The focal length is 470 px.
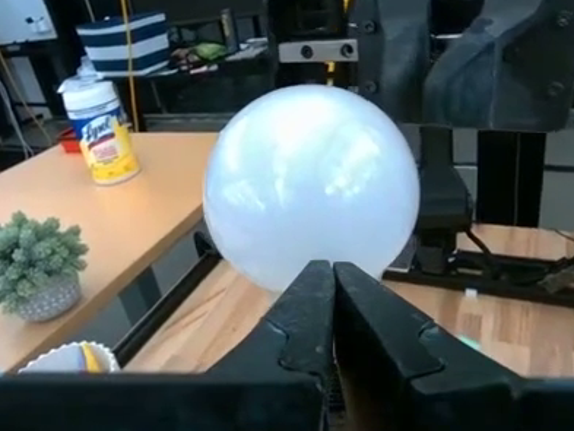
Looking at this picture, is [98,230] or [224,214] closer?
[224,214]

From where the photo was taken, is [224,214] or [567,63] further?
[567,63]

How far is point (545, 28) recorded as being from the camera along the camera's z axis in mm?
154

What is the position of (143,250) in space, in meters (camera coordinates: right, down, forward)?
(-0.236, 0.057, 0.775)

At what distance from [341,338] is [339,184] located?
36mm

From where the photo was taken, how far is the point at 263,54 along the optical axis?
79.31 inches

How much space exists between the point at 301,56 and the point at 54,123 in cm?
424.5

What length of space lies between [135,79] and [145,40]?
18.7 cm

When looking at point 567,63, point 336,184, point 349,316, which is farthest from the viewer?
point 567,63

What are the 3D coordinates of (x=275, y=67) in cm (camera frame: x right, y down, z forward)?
(-0.6, -7.1, 22.5)

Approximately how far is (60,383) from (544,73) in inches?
6.89

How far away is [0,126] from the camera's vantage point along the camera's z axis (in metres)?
3.757

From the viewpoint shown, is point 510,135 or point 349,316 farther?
point 510,135

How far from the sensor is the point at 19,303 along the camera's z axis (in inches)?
23.47

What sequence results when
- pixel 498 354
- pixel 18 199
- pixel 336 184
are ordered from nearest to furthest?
pixel 336 184
pixel 498 354
pixel 18 199

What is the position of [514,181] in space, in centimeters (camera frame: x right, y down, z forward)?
(46.7, -7.0, 97.2)

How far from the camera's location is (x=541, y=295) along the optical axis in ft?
2.062

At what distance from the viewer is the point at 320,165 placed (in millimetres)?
109

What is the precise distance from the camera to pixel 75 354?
1.660 feet

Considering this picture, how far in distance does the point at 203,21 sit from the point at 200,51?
48.00 inches

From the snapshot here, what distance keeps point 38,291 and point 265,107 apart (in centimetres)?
58.7

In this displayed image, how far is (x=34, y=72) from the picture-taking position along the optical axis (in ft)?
12.154

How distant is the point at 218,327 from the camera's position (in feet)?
2.259
